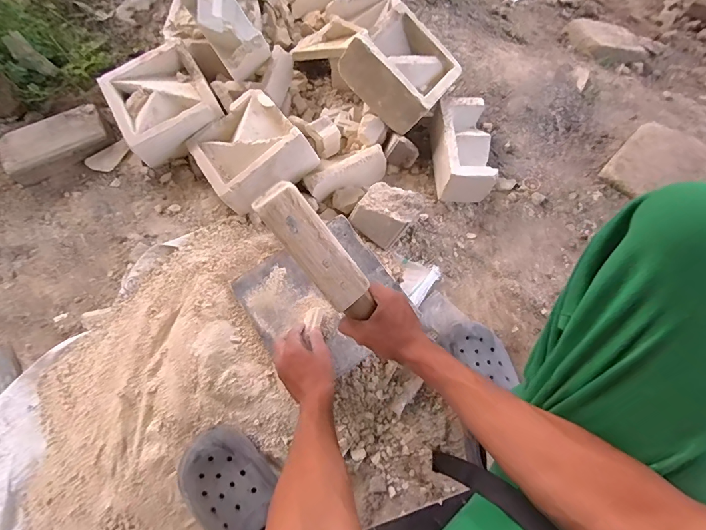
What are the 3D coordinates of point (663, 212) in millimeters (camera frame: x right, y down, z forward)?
(255, -43, 318)

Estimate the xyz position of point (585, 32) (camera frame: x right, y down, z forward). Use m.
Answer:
(0.745, -0.745, 1.243)

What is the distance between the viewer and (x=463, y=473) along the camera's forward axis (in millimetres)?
433

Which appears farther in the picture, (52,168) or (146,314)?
(52,168)

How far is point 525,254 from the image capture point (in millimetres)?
791

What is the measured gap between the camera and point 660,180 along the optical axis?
795 mm

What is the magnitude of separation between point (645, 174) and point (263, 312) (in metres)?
0.82

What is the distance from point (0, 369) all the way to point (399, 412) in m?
0.70

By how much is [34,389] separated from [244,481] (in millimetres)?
433

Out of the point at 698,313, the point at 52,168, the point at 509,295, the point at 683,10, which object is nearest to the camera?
the point at 698,313

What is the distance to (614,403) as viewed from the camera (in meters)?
0.34

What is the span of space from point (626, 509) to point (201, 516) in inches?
19.87

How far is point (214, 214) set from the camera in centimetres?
80.0

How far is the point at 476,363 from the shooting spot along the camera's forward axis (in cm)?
63.4

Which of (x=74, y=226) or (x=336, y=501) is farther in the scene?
(x=74, y=226)

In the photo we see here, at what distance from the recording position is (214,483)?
532 millimetres

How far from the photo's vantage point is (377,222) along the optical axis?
2.451 feet

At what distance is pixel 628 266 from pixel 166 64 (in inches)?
36.32

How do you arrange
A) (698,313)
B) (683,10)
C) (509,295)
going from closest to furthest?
(698,313) → (509,295) → (683,10)

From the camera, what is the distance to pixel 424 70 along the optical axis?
800 mm

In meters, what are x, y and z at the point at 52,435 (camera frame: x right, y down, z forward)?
(-0.491, 0.279, 0.633)

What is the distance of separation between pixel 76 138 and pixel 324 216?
0.54m

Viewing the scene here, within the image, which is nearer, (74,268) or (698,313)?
(698,313)
